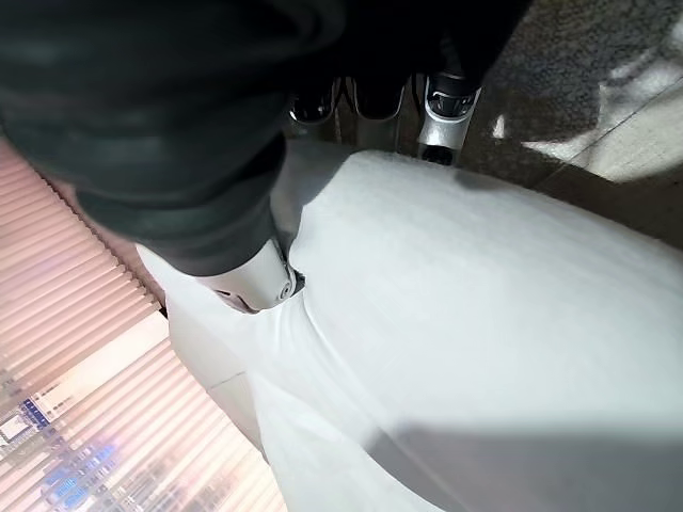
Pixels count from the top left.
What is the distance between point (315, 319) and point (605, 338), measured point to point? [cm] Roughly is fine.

Around 7 centimetres.

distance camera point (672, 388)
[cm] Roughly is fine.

That's 7 centimetres.

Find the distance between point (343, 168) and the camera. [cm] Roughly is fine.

10 centimetres, roughly.

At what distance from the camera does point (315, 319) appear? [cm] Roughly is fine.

It's about 10 centimetres away.

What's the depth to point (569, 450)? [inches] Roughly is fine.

That's 3 inches.

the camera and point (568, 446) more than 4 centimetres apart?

Yes.

